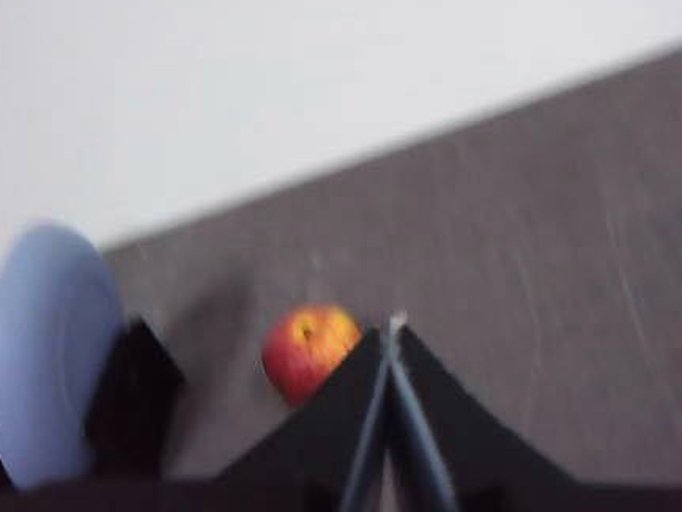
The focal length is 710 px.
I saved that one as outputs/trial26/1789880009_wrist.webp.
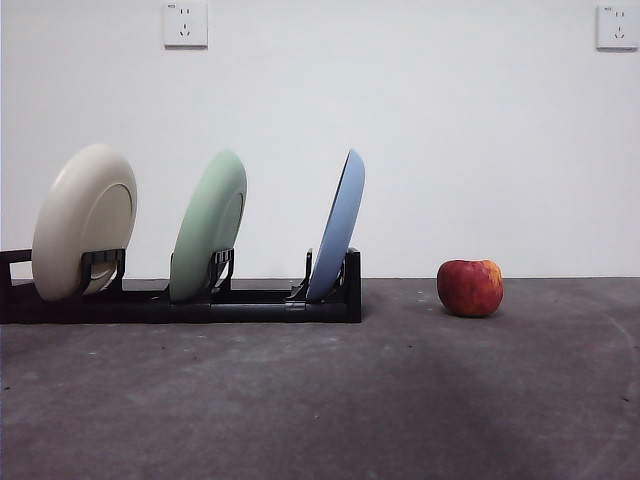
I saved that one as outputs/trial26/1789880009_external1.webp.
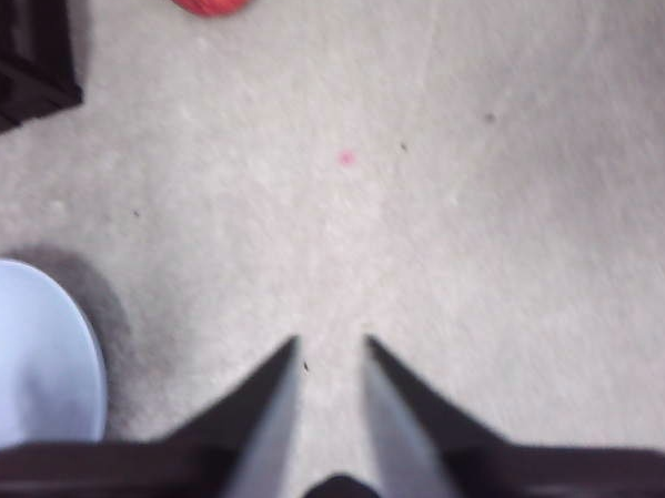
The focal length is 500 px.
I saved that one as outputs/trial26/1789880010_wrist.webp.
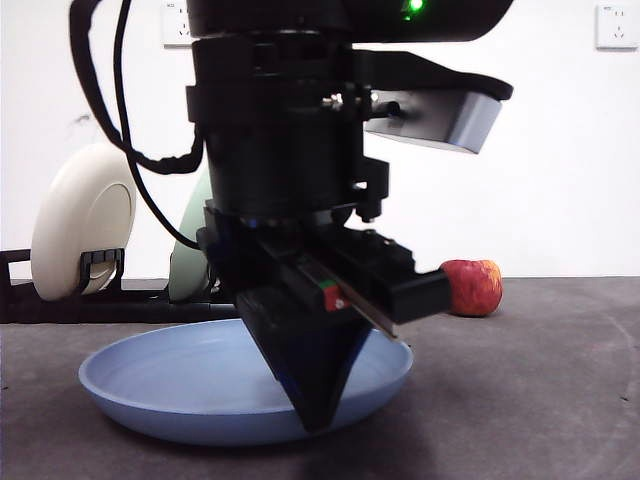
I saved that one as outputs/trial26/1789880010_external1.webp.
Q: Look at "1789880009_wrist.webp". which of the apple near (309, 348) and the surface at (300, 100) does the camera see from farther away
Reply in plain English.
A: Between the surface at (300, 100) and the apple near (309, 348), the one that lies farther from the camera is the surface at (300, 100).
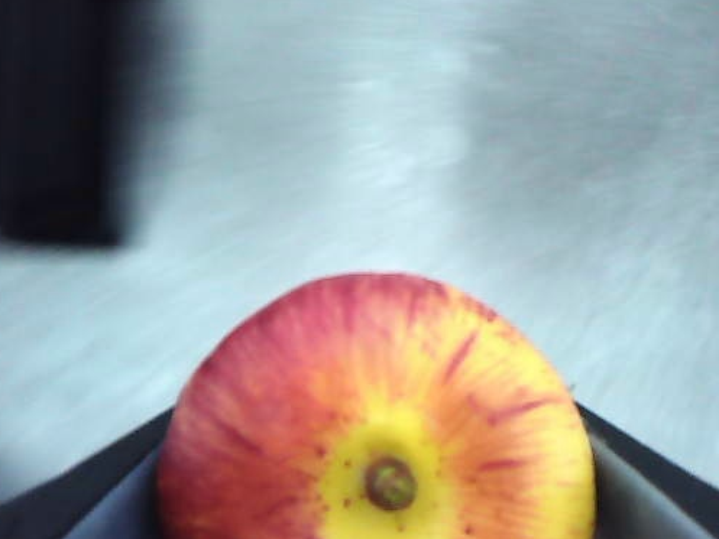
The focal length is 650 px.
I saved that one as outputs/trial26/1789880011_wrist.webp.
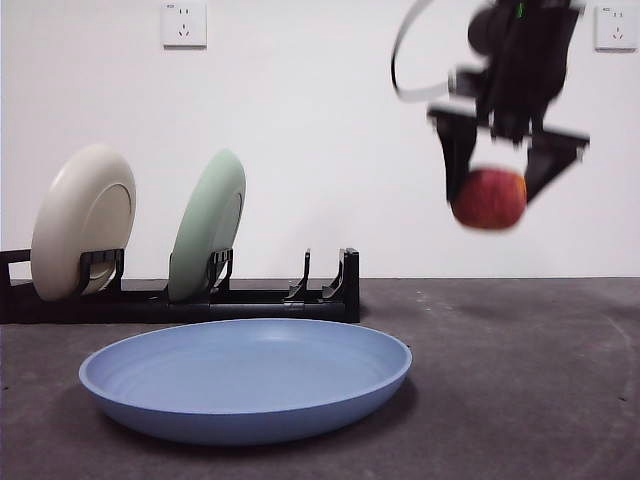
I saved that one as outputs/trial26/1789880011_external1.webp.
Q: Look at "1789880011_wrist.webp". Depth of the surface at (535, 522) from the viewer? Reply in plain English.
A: From the lens, the surface at (535, 522) is about 8.8 cm away.
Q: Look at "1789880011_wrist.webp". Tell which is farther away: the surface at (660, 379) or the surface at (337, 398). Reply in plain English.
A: Given the surface at (660, 379) and the surface at (337, 398), the farther one from the lens is the surface at (660, 379).
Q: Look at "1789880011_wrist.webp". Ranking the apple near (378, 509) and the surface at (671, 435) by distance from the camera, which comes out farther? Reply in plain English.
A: Comparing the surface at (671, 435) and the apple near (378, 509), the more distant object is the surface at (671, 435).
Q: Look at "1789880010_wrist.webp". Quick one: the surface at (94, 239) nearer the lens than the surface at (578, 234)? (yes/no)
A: no
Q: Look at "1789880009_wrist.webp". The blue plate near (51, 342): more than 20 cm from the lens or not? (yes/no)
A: yes
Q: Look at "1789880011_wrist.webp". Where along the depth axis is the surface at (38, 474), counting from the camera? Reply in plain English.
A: The distance from the camera to the surface at (38, 474) is 29.0 cm.
